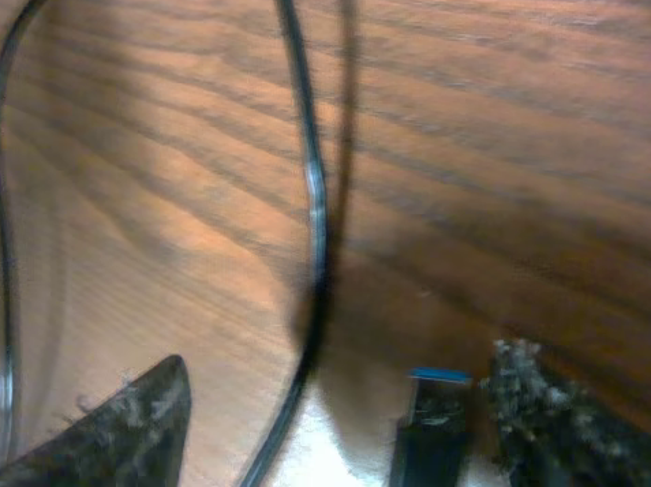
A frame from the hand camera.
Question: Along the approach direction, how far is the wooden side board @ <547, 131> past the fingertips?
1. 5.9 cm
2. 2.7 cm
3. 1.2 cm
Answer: 2

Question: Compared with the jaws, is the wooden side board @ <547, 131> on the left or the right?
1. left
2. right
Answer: 2

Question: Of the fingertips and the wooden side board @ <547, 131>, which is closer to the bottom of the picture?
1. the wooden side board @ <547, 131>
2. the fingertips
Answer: 2

